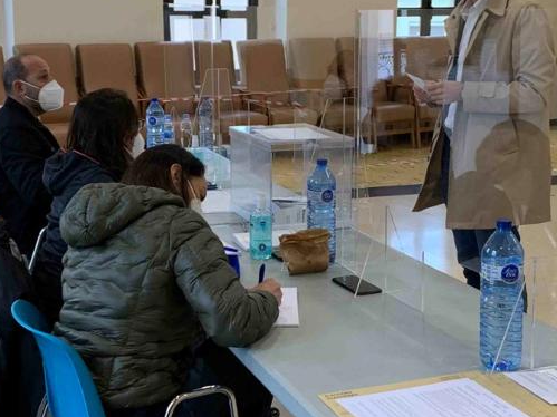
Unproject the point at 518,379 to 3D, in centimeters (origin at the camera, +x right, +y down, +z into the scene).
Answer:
(47, 34, 191)

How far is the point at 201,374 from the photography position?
2.34m

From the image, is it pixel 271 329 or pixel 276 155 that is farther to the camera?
pixel 276 155

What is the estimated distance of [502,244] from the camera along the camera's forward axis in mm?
2008

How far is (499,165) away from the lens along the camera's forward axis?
8.15 feet

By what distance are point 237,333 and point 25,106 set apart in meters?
2.07

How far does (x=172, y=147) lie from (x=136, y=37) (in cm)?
637

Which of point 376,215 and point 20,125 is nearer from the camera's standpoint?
point 376,215

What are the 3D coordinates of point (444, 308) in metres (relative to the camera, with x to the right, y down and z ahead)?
(0.40, 0.24, 2.34)

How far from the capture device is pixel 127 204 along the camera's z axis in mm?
2167

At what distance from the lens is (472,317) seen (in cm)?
228

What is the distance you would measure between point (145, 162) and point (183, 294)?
1.30ft

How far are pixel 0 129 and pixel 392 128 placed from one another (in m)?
1.70

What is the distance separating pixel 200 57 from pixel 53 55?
266cm

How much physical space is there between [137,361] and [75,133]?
1083 mm

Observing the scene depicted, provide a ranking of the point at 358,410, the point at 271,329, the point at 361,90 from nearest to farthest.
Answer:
1. the point at 358,410
2. the point at 271,329
3. the point at 361,90

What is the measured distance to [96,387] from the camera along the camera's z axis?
2.16 metres

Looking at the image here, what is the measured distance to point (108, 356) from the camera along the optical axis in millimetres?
2200

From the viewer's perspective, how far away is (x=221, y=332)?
6.83 feet

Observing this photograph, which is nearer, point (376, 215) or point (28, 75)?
point (376, 215)

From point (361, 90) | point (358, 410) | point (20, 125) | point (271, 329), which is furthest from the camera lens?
point (20, 125)

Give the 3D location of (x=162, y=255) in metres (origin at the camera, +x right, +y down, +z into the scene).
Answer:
(-0.26, 0.11, 2.15)

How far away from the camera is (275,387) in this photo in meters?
1.98
